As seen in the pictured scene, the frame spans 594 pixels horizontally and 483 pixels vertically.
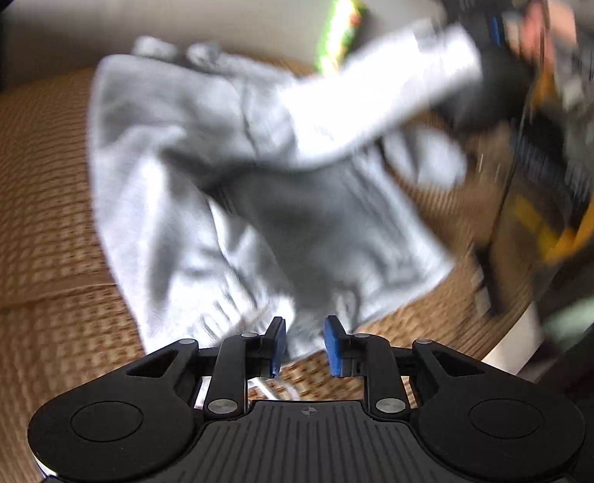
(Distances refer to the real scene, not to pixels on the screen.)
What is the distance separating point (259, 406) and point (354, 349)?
50mm

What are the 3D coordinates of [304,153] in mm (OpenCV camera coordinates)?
(9, -111, 349)

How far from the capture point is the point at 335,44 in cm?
57.3

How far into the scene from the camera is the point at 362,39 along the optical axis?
1.953 feet

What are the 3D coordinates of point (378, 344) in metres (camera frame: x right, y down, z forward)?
(0.028, 0.035, 0.091)

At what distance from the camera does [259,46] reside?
1.786 feet

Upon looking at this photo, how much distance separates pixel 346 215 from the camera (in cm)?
34.7

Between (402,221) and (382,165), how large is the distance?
0.106 m

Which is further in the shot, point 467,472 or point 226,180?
point 226,180

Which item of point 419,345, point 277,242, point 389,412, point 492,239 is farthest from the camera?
point 492,239

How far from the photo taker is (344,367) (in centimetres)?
9.8

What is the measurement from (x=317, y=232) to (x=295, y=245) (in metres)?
0.034

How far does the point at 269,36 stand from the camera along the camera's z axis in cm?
53.1

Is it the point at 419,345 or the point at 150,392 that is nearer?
the point at 150,392

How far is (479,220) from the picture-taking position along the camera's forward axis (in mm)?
501

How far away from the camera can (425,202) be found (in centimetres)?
44.8

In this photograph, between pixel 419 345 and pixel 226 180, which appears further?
pixel 226 180

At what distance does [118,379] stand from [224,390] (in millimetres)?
32

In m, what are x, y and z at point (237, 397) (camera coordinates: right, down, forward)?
(-0.015, 0.039, 0.063)

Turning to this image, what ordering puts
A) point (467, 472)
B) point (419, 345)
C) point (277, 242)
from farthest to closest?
point (277, 242)
point (419, 345)
point (467, 472)

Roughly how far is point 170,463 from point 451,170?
60.9 centimetres

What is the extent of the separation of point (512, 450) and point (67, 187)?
15.84 inches

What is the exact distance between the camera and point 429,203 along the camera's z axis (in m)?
0.451
